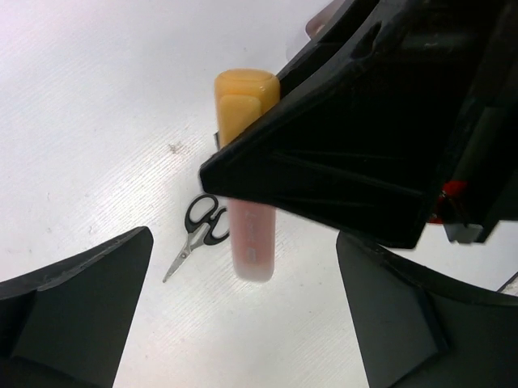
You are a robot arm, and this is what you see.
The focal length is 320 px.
- Looking at this shot, is the scissors seen at <200, 229> on the right side of the fingertips?
A. No
B. Yes
- A
- Seen from the camera, does the scissors seen at <200, 229> have to move closer or farther to get over to the orange-capped highlighter seen at <247, 92>?
A. farther
B. closer
- B
- Ignoring horizontal offset, is the orange-capped highlighter seen at <247, 92> down or up from the scissors seen at <200, 229> in the frame?
A. up
B. down
- A
